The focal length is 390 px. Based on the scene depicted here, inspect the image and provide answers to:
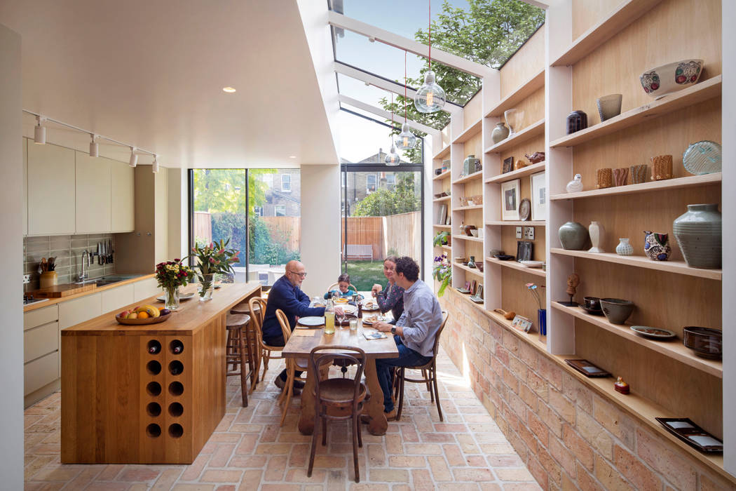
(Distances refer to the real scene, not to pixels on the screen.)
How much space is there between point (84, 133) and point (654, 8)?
4.86 metres

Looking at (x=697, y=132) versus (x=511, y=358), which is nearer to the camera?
(x=697, y=132)

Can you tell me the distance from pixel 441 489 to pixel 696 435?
1528 millimetres

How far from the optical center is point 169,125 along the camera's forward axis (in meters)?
3.86

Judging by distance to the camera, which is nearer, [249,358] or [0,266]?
[0,266]

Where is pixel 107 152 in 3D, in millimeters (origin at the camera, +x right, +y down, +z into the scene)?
(-3402, -1213, 5043)

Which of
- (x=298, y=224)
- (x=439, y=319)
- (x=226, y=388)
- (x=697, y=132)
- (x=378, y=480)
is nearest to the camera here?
(x=697, y=132)

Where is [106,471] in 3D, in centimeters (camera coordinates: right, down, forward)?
(-173, 150, 256)

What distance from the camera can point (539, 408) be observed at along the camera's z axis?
8.01 ft

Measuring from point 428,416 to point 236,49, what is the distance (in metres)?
3.13

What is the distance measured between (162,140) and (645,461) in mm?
5105

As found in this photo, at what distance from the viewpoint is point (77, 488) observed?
7.84ft

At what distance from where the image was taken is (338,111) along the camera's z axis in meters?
5.52

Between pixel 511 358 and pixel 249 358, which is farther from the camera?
pixel 249 358

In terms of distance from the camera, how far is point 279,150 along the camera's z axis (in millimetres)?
5203

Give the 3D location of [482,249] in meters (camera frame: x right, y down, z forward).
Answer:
(1.16, 0.04, 3.92)

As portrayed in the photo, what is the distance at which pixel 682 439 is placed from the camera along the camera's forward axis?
53.3 inches

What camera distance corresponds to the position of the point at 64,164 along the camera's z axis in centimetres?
457

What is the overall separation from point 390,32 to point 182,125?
2.25 meters

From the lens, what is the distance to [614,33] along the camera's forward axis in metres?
1.86

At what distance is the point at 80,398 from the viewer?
261 centimetres

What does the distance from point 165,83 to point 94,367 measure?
2.00 metres

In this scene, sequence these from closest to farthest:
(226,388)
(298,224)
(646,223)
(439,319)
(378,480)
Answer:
(646,223) < (378,480) < (439,319) < (226,388) < (298,224)
